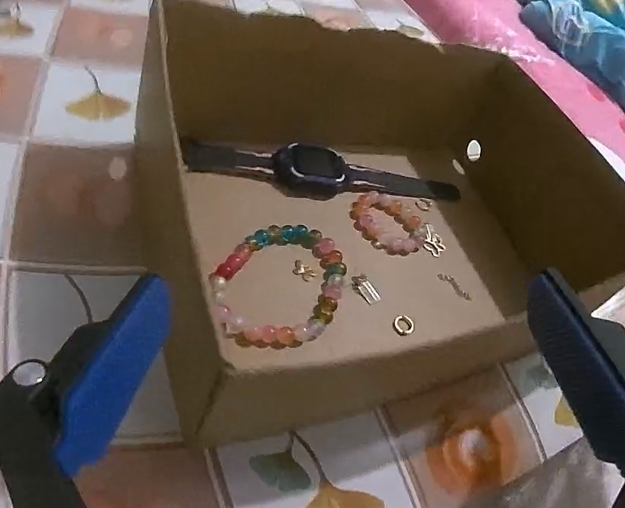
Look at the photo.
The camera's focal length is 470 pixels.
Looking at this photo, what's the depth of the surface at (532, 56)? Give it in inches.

Maybe 24.6 in.

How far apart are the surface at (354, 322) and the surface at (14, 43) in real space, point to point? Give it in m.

roughly 0.347 m

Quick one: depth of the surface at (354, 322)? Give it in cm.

I'd estimate 28.1 cm.

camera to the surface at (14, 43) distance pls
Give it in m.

I'd say 0.309 m.

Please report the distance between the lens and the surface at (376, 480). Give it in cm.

The surface at (376, 480) sits about 22.4 cm away.

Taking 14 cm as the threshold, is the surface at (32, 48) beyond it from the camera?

yes

